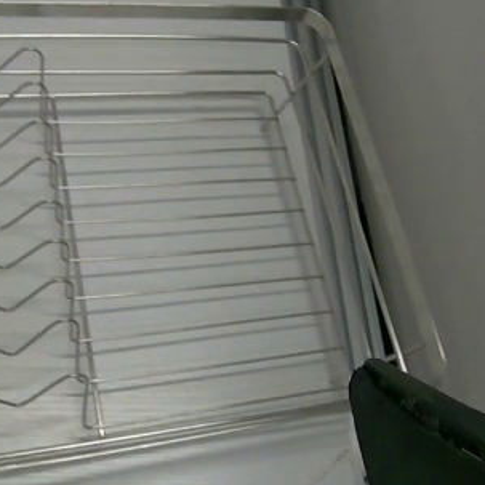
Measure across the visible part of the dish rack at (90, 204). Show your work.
Physical span ≈ 30.1 cm
Edges: (74, 457), (84, 3)
Apparent span = √((84 - 74)² + (457 - 3)²) = 454 px
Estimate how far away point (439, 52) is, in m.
0.504
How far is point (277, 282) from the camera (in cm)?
51.3
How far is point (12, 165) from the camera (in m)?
0.496
